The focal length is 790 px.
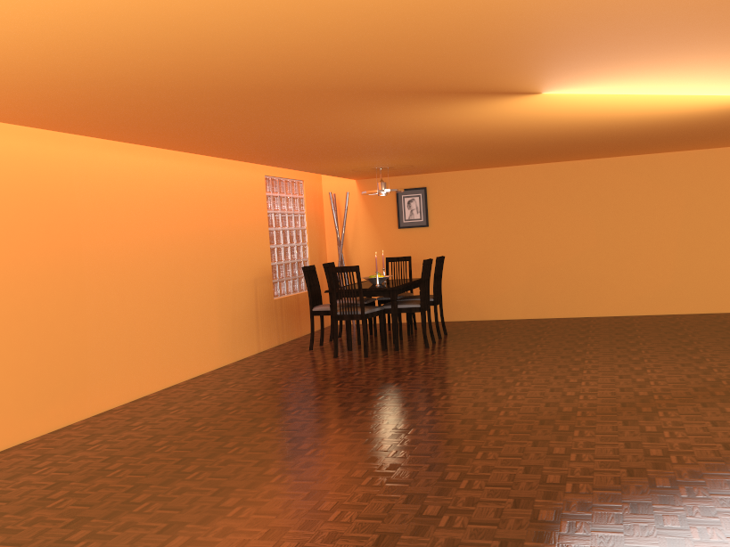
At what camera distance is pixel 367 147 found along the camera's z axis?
603cm

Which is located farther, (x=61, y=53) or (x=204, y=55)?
(x=204, y=55)

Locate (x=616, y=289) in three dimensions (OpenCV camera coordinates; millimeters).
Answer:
(2729, 171, 8599)

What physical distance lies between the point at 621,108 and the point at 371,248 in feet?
15.9

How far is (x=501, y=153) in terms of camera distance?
7.25 metres

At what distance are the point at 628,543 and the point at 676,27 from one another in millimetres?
1799

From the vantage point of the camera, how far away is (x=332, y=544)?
8.79 ft

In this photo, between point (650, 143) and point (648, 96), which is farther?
point (650, 143)

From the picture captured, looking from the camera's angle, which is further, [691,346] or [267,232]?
[267,232]

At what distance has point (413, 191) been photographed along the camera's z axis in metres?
9.17

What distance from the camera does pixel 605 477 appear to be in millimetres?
3214

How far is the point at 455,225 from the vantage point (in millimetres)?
9067

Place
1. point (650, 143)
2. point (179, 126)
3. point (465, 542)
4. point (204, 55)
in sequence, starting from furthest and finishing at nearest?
1. point (650, 143)
2. point (179, 126)
3. point (204, 55)
4. point (465, 542)

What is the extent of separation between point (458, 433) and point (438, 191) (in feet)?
17.5

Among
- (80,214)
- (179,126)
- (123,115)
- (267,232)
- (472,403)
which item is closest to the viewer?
(123,115)

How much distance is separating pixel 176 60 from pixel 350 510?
1.79 meters

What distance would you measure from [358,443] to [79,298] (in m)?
2.18

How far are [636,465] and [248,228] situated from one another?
16.0 ft

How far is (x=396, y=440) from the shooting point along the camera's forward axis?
13.1ft

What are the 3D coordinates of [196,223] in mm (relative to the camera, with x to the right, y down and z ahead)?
(-1390, -414, 6529)

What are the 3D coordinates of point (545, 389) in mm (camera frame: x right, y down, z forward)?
(1149, 739, 5005)

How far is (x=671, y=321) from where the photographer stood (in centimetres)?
791

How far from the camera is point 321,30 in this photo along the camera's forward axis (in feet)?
8.45
